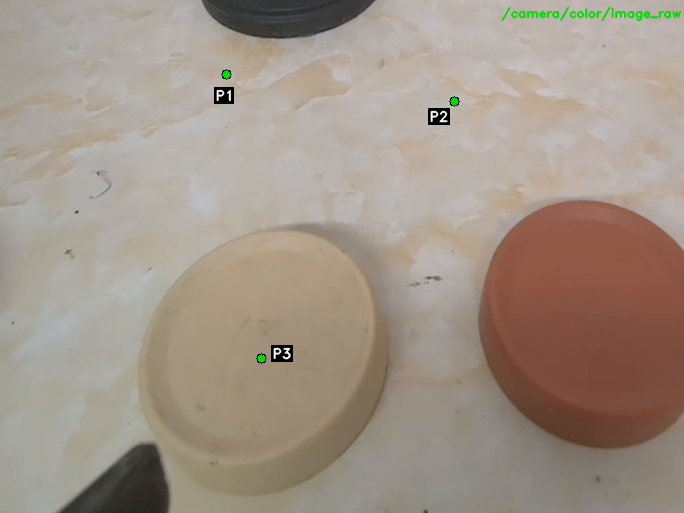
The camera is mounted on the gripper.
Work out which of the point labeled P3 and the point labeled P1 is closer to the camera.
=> point labeled P3
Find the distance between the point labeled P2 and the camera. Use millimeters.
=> 290
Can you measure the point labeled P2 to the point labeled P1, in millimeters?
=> 122
